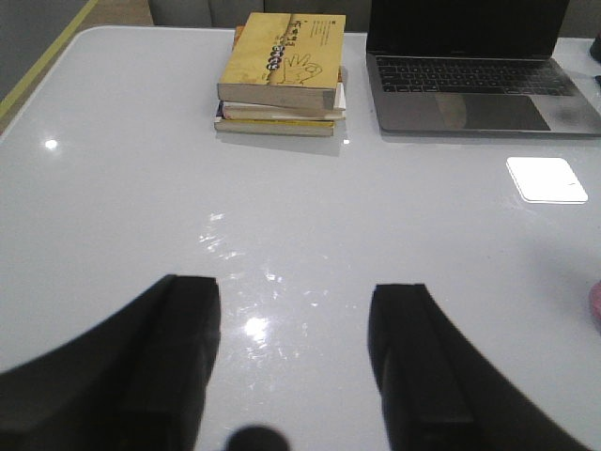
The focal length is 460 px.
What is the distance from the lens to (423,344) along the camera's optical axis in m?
0.090

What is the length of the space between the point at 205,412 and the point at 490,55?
0.670 metres

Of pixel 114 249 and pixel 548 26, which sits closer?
pixel 114 249

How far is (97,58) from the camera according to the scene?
28.21 inches

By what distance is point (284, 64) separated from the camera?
0.590 metres

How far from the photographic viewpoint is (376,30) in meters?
0.719

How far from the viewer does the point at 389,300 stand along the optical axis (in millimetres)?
105

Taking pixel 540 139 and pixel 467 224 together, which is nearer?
pixel 467 224

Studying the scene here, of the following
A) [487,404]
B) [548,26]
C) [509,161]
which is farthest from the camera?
[548,26]

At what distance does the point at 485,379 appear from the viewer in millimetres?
80

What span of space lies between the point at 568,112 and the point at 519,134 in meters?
0.093

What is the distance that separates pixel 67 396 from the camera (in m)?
0.066

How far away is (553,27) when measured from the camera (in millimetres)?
720

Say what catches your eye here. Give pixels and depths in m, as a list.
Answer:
- laptop [465, 79]: 0.686 m

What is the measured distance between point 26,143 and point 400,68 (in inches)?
20.58

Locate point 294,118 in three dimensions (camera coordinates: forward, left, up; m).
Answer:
(0.584, 0.009, 0.109)

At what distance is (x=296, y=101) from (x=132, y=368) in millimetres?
506

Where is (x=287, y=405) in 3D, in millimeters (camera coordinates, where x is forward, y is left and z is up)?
(350, 10, -152)
